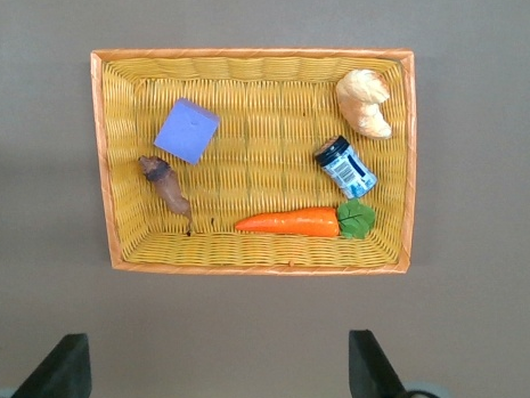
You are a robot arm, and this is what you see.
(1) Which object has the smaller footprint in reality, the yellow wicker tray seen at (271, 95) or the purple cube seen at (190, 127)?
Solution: The purple cube.
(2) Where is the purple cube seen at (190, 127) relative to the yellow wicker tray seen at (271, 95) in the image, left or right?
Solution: Left.
